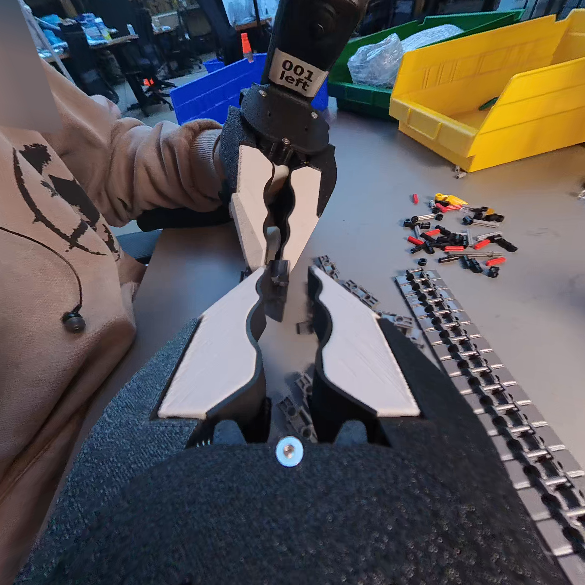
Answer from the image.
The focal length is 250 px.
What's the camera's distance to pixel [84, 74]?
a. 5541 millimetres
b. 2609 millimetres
b.
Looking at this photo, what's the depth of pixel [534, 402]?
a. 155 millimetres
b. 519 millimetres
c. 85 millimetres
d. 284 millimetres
a.
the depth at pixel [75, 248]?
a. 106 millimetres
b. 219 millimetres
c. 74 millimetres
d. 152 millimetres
b.
